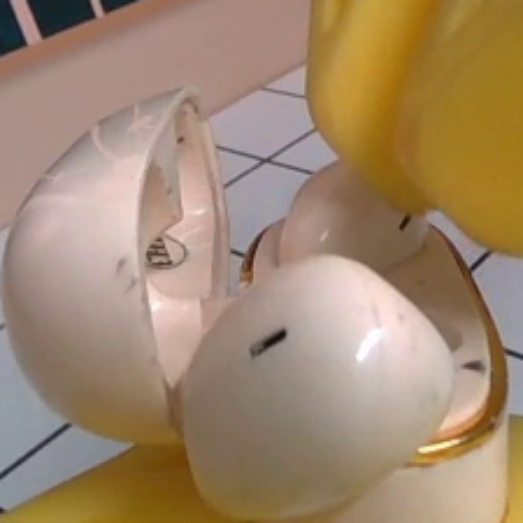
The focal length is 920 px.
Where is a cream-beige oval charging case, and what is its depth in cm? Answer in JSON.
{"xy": [115, 249], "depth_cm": 7.5}
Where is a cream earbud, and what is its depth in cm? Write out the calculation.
Location: (317, 382)
Endpoints: (192, 471), (419, 312)
Span in the image = √((419 - 192)² + (471 - 312)²) = 277 px
Real span ≈ 2.0 cm
Depth = focal length · real span / span in the image = 920 · 2.0 / 277 = 6.6 cm
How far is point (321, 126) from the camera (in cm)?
8.2
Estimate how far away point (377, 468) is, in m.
0.065
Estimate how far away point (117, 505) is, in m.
0.077
